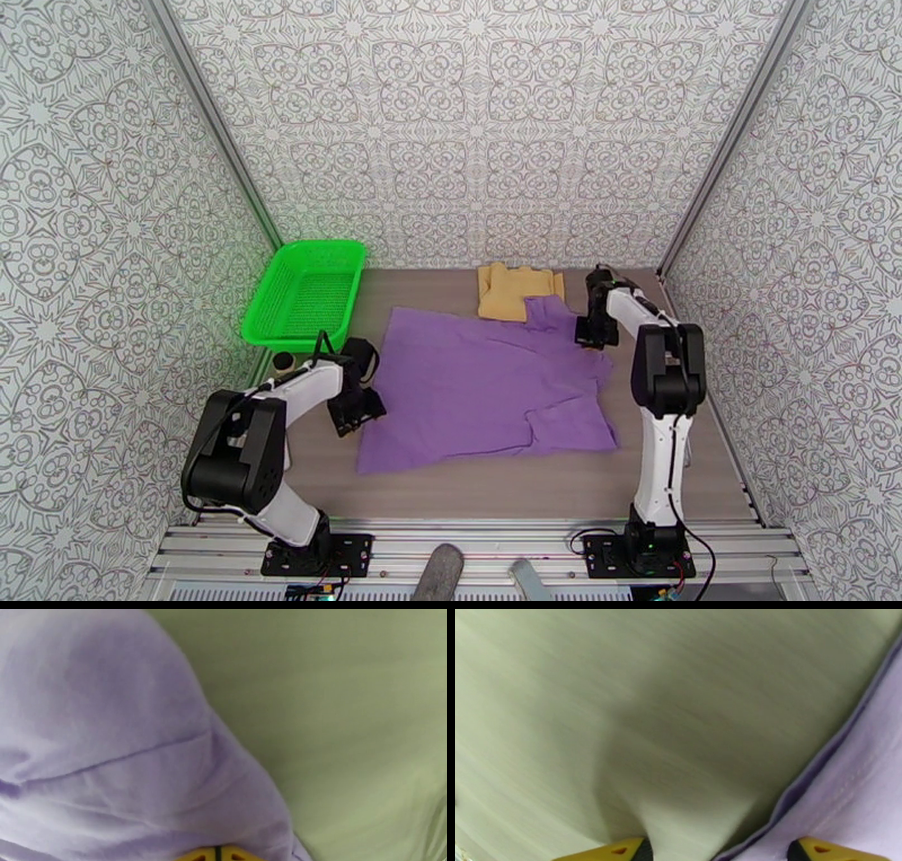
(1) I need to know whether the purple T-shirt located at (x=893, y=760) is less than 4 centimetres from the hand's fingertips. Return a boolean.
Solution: false
